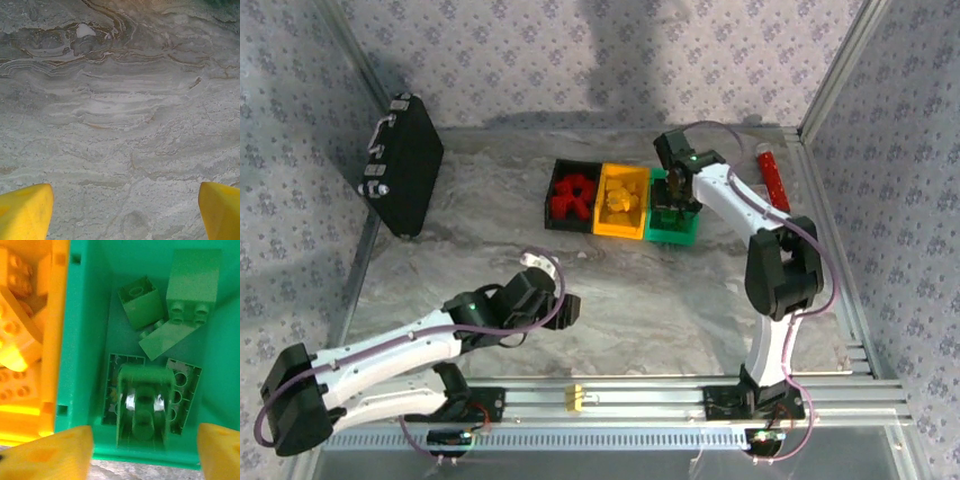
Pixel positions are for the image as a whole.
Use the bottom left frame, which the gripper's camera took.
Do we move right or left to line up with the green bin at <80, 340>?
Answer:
Left
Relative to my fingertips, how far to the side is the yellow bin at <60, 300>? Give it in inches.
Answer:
2.0 inches to the left
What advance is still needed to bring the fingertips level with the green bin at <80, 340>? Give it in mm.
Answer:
Approximately 44 millimeters
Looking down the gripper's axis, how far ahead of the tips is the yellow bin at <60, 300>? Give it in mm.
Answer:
Approximately 50 millimeters
